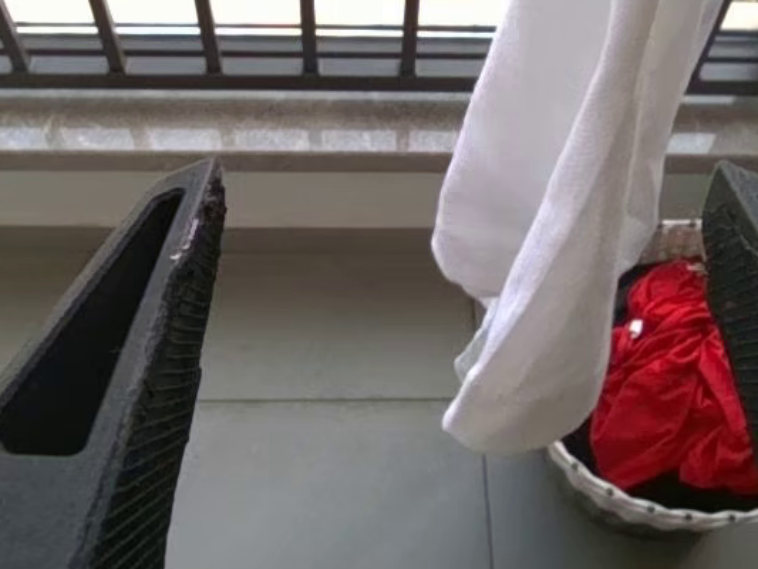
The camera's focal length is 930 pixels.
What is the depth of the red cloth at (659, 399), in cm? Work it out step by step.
Physical size ≈ 22.3 cm
Edges: (631, 288), (680, 479)
Size in the image = √((680 - 631)² + (479 - 288)²) = 197 px
Depth = focal length × physical size / size in the image = 930 × 22.3 / 197 = 105.3 cm
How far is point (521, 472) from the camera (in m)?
1.31
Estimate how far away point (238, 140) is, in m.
1.31
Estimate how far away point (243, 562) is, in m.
1.26
